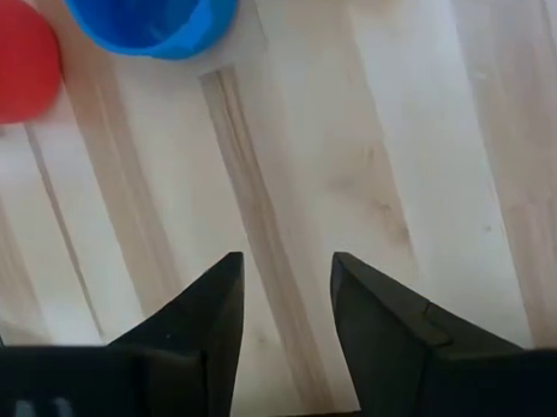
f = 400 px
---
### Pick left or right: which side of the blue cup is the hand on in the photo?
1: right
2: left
1

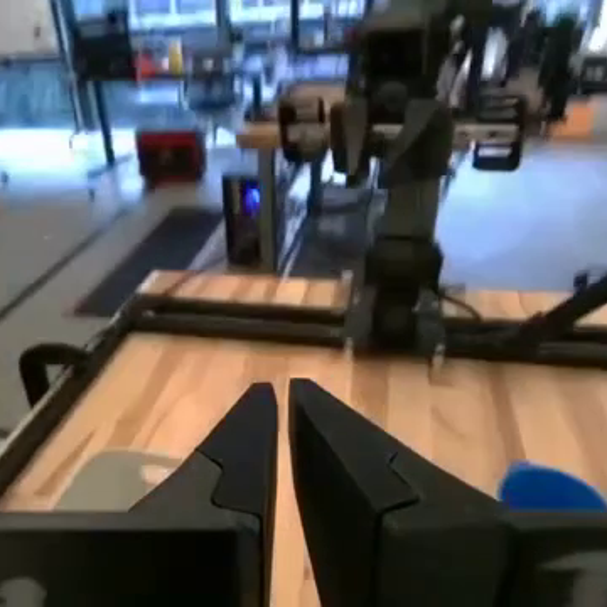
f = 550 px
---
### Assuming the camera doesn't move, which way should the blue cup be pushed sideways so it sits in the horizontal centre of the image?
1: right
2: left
2

